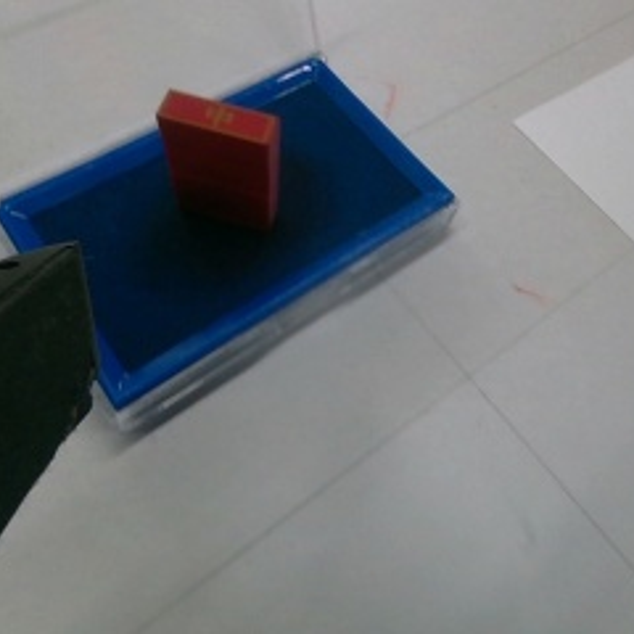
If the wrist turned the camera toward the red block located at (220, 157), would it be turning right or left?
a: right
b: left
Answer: b
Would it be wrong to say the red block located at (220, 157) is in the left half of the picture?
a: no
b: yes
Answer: a
